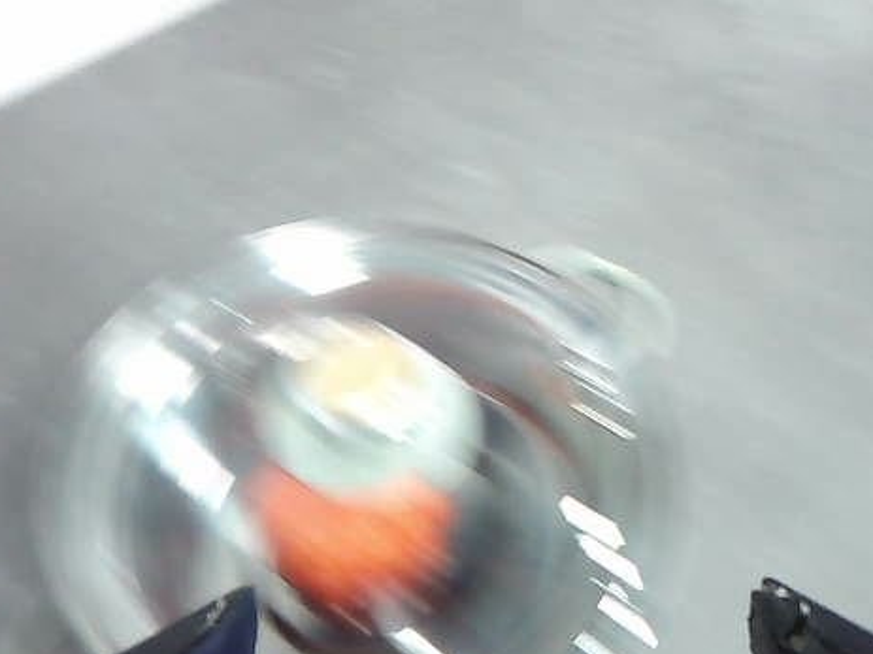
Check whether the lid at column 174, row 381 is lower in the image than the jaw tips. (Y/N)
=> N
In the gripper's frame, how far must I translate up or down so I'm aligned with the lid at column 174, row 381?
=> down: 3.6 centimeters
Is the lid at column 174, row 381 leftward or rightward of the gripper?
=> left
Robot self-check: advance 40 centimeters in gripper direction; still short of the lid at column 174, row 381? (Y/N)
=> N
